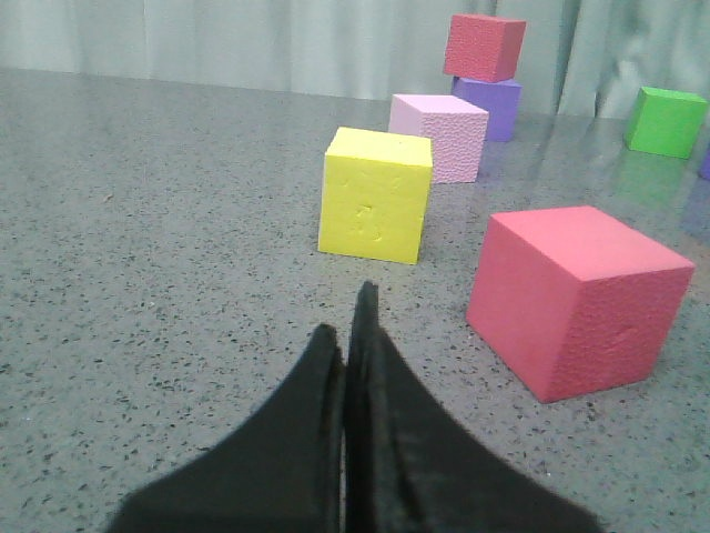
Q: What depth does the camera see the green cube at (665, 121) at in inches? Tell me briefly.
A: That's 23.4 inches.
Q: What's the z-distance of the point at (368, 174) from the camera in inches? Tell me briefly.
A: 11.9 inches or so.
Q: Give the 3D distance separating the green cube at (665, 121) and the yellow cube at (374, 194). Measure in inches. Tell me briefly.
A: Just about 17.5 inches.
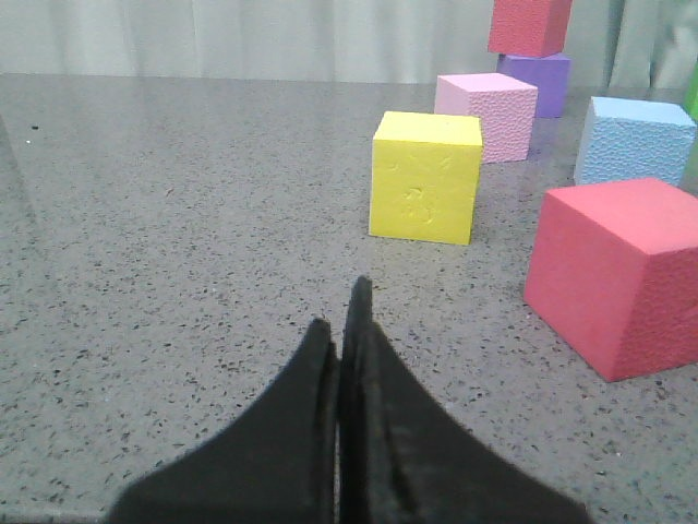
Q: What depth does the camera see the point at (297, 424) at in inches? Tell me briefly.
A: That's 3.0 inches.
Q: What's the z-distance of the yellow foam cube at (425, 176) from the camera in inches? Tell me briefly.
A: 11.9 inches or so.
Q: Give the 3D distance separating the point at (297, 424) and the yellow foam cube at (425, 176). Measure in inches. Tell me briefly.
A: Just about 9.5 inches.
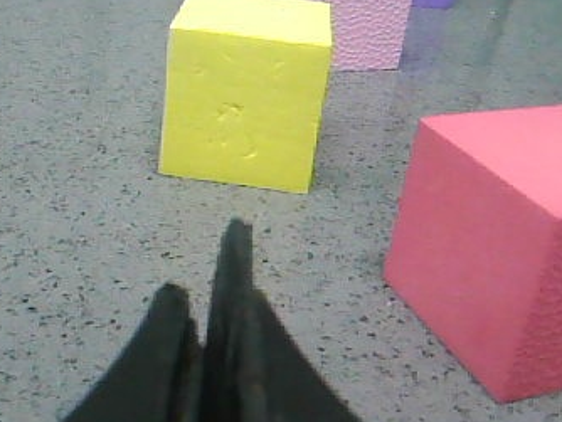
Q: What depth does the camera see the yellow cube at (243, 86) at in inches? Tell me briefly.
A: That's 12.0 inches.
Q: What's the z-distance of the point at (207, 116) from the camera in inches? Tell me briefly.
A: 12.3 inches or so.
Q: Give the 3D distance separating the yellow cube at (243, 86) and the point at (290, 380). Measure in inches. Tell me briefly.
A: Just about 8.8 inches.
